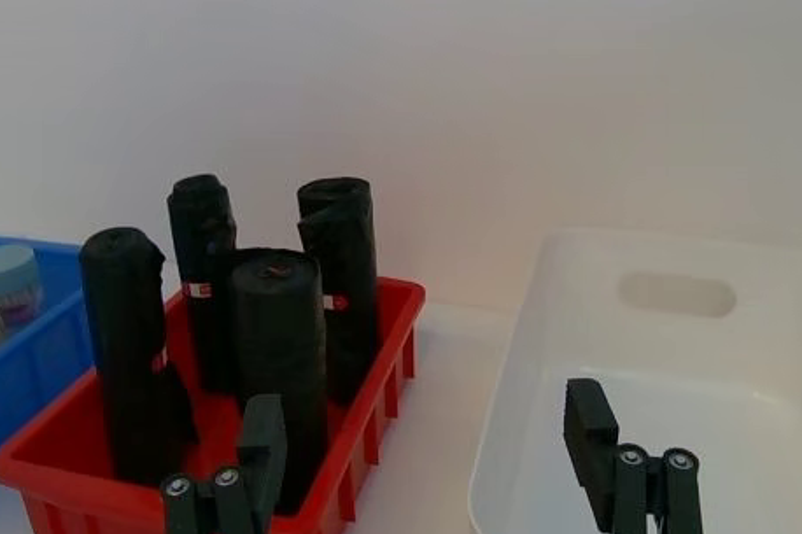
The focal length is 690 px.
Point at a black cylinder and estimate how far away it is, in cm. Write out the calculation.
Pixel: (149, 415)
Edge pixels: (96, 364), (165, 351)
Size in pixels = √((165 − 96)² + (364 − 351)²) = 70 px
Real size ≈ 3.7 cm
Distance = focal length × real size ÷ size in pixels = 690 × 3.7 ÷ 70 = 36.5 cm
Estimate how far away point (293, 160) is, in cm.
61.5
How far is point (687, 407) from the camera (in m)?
0.482
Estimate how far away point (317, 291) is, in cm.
34.3
